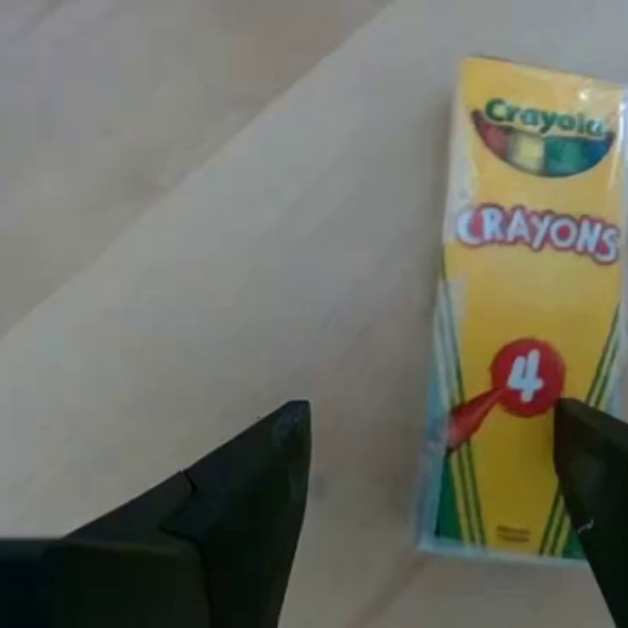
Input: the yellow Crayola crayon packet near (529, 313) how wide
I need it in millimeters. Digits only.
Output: 37
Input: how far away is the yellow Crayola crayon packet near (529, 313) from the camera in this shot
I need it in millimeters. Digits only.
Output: 108
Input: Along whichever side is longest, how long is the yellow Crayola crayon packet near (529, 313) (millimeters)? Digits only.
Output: 95
